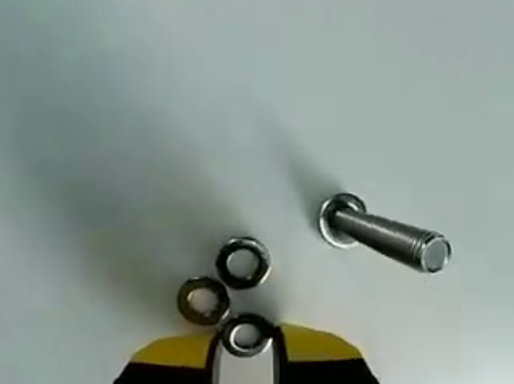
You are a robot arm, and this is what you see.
(1) Teleop here, how wide is the small steel washer at (244,242) so I can set the jaws?
Solution: I'd say 19 mm.
(2) Tell me the distance between the camera and the small steel washer at (244,242).
Solution: Maybe 119 mm.
